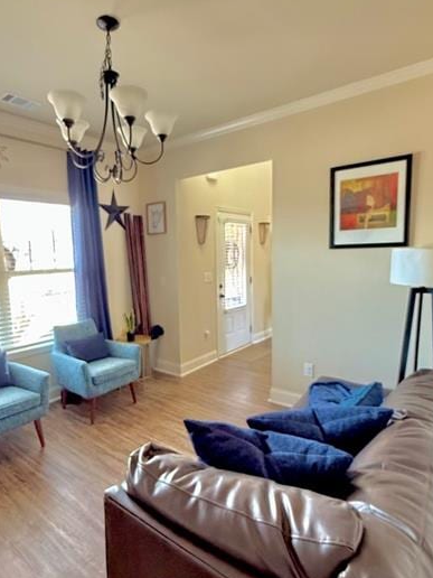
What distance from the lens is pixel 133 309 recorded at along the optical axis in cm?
461

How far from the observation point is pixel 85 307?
3.88m

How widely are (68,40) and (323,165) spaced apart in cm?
222

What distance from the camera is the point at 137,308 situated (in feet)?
15.1

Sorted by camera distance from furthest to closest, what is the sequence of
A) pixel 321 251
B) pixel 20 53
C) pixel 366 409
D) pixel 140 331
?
1. pixel 140 331
2. pixel 321 251
3. pixel 20 53
4. pixel 366 409

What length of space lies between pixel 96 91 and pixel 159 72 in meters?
0.60

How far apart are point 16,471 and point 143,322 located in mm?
2379

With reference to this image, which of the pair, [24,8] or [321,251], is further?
[321,251]

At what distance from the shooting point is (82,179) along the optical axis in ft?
12.4

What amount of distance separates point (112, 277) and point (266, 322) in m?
3.04

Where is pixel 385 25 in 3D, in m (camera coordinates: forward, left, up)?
(2.31, -0.97, 1.55)

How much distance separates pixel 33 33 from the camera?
2.04 m

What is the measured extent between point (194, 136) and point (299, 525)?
13.1 feet

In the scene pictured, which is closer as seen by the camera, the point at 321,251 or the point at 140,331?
the point at 321,251

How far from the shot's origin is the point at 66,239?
3.84m

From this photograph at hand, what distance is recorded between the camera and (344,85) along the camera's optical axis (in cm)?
313

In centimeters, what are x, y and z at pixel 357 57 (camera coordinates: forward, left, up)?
(268, -95, 159)

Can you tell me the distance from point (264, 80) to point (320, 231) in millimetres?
1333

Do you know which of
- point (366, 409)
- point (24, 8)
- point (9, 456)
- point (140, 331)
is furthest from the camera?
point (140, 331)

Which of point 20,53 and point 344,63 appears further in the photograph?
point 344,63

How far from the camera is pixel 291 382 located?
370 centimetres

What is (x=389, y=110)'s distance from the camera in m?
3.03

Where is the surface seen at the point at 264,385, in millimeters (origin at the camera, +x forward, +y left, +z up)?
(4224, -518, -1103)
